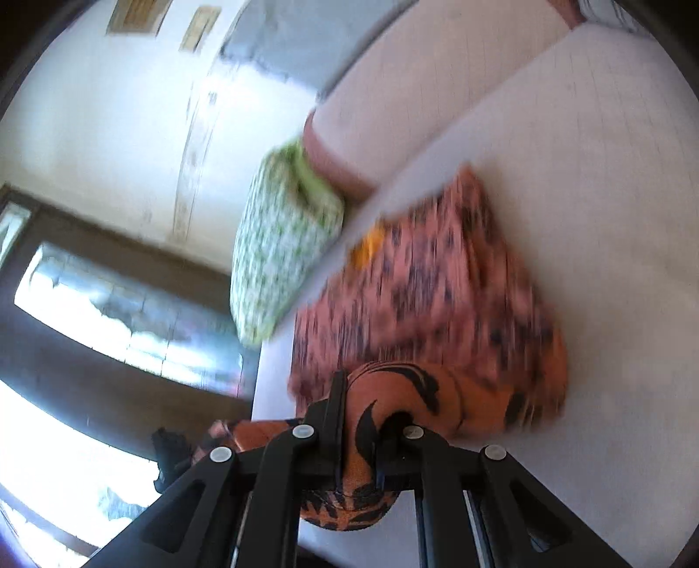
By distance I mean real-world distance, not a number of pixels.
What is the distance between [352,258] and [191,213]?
101.6 cm

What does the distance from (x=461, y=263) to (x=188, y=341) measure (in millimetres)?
1188

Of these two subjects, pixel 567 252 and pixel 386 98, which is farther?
pixel 386 98

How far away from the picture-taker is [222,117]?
0.69 meters

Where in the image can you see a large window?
(109,306)

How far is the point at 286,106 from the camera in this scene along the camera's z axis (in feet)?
2.19

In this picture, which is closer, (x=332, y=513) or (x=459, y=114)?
(x=332, y=513)

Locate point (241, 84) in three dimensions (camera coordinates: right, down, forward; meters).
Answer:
(-0.347, -0.694, 0.586)

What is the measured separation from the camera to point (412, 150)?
1.615ft

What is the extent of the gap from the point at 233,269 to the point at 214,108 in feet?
1.93

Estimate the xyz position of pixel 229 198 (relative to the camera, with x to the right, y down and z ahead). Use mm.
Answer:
(-519, -449, 1001)

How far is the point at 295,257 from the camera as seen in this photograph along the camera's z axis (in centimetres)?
61.7

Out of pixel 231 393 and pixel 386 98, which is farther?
pixel 231 393

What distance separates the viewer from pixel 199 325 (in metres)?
1.12

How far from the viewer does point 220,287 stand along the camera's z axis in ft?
4.08

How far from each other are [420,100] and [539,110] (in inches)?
10.51

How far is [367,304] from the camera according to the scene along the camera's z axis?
382 mm

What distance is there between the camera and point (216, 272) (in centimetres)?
125.3
